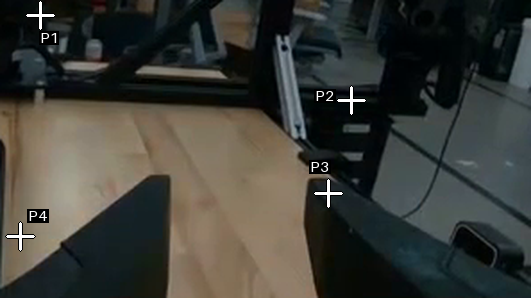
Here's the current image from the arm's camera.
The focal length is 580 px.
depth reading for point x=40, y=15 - 683 mm
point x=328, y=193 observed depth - 99 mm
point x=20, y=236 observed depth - 422 mm
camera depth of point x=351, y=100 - 881 mm
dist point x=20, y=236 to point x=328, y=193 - 381 mm
